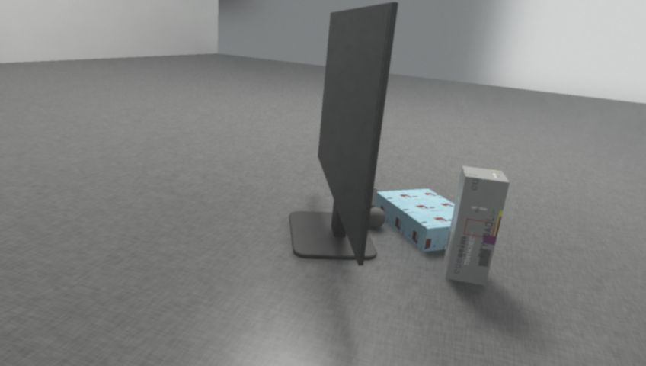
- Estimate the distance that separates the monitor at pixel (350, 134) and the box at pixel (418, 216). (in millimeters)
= 304
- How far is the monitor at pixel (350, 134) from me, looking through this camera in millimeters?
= 796
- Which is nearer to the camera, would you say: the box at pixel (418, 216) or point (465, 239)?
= point (465, 239)
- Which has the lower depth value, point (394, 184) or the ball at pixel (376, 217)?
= ball at pixel (376, 217)
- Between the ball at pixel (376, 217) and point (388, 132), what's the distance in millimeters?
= 1133
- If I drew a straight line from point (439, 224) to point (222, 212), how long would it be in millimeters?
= 489
